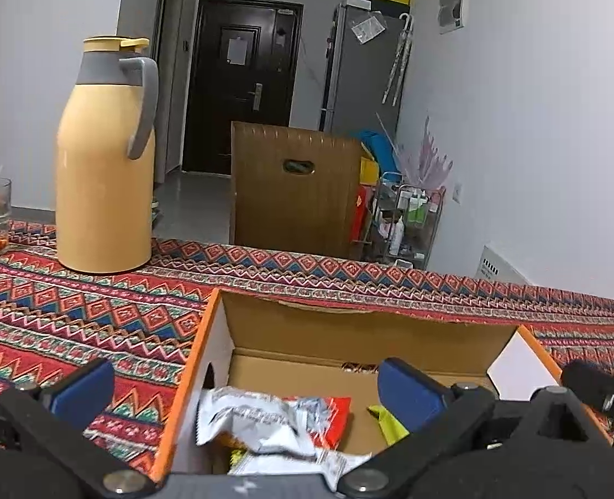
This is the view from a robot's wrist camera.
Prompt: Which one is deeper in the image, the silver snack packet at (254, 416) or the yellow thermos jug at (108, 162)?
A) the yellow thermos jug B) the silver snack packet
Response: A)

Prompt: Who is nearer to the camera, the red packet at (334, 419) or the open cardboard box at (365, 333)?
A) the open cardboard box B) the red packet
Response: B)

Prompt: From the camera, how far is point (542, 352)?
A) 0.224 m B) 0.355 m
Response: B)

